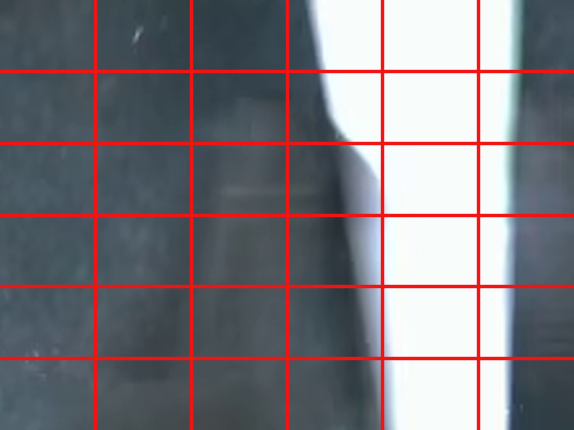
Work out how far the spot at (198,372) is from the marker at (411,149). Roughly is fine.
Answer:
Approximately 58 millimeters
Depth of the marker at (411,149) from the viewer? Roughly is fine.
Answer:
Approximately 123 millimeters
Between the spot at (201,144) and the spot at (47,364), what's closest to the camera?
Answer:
The spot at (201,144)
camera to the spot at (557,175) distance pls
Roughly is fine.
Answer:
Approximately 126 millimeters
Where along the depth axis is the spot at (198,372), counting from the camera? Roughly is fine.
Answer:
Approximately 151 millimeters
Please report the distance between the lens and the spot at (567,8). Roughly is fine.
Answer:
Approximately 115 millimeters
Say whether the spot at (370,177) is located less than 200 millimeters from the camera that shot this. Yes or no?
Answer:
Yes
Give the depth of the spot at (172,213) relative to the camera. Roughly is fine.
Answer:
Approximately 137 millimeters
